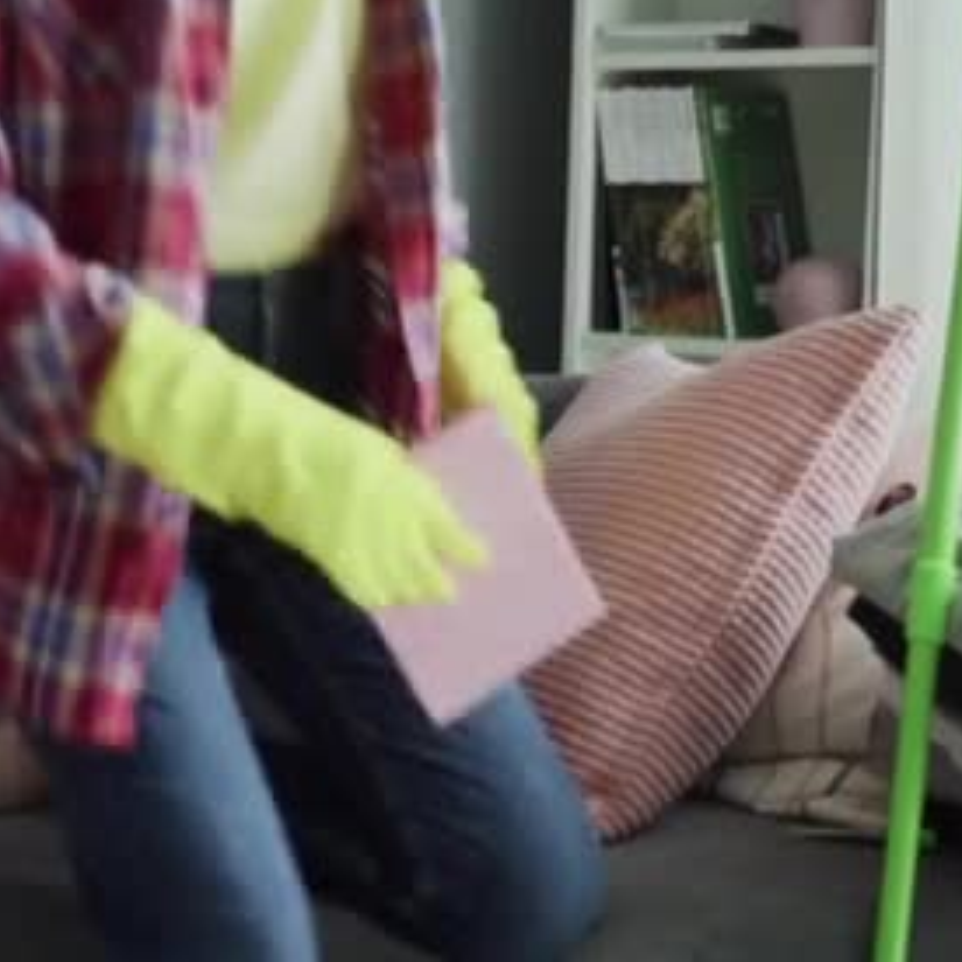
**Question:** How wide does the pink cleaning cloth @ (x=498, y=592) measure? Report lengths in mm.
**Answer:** 162 millimetres.

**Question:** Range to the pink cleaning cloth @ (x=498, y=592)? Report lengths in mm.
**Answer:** 2445 millimetres.

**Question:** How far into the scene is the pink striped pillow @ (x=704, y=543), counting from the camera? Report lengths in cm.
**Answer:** 274.4 centimetres.

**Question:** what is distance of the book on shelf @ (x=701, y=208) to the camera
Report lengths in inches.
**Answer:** 172.7 inches.

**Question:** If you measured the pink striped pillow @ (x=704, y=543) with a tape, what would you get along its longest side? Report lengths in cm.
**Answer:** 43.1 centimetres.

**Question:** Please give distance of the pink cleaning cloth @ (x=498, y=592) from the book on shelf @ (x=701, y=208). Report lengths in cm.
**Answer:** 203.5 centimetres.

